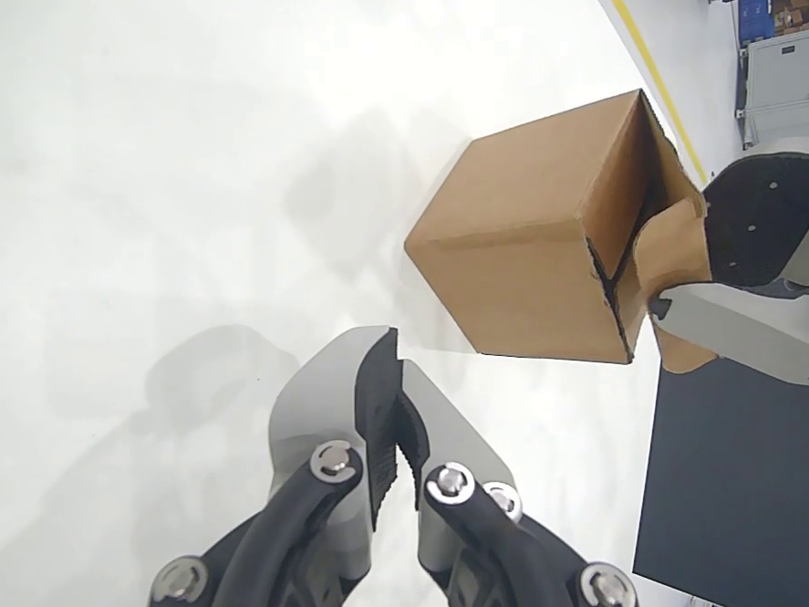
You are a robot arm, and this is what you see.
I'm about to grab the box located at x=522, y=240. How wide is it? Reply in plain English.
Best guess: 105 mm.
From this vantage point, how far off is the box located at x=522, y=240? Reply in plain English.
The depth is 155 mm.
